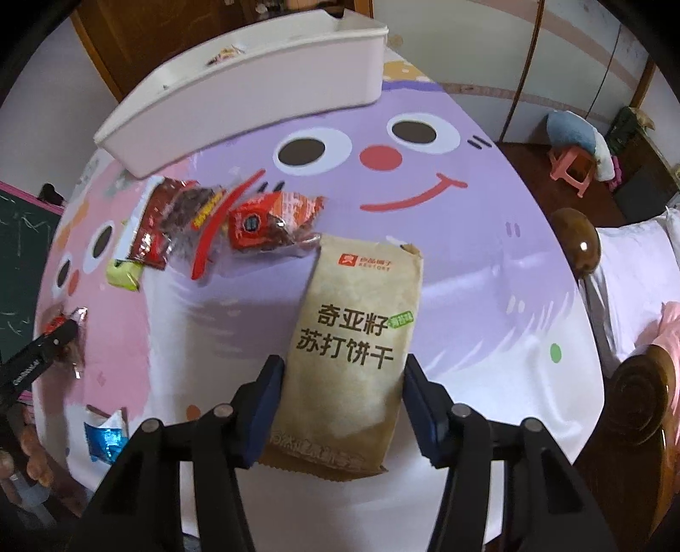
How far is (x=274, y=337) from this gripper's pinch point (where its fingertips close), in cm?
4.3

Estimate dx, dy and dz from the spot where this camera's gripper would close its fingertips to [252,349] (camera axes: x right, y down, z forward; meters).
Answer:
(-0.052, -0.003, 0.012)

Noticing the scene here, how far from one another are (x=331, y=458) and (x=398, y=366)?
53mm

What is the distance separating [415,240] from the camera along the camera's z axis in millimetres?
154

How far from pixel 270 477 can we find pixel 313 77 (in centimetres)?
29.8

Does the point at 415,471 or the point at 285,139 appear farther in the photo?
the point at 285,139

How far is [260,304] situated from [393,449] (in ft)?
0.365

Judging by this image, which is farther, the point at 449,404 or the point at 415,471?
the point at 415,471

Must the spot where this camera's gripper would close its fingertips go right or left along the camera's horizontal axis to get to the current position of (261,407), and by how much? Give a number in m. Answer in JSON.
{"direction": "left", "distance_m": 0.029}

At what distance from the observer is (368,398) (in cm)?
10.7

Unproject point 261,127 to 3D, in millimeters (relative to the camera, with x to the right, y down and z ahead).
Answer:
(-81, -167, 216)

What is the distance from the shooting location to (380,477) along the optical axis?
0.362ft

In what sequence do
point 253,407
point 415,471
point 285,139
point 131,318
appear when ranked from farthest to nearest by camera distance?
1. point 285,139
2. point 131,318
3. point 415,471
4. point 253,407

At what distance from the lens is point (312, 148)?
0.194 m

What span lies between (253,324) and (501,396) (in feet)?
0.492

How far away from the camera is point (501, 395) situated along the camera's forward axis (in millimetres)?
117

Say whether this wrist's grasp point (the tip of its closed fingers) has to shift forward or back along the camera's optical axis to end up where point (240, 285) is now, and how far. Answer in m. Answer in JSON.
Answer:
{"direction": "forward", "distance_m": 0.027}

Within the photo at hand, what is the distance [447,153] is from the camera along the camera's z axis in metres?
0.180

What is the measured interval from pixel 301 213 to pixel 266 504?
0.173 metres

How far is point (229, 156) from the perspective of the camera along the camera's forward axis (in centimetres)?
20.5

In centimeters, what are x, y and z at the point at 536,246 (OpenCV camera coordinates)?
(14.0, -3.3, 14.5)

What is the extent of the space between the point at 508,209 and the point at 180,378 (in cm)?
25.7

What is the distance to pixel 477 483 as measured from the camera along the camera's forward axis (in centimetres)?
4.4

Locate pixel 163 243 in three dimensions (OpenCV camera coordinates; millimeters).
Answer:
(-133, -37, 160)

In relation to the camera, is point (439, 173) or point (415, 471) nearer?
point (415, 471)

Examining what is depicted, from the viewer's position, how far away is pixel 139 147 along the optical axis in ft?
0.578

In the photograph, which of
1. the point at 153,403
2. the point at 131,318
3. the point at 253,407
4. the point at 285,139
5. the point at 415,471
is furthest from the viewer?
the point at 285,139
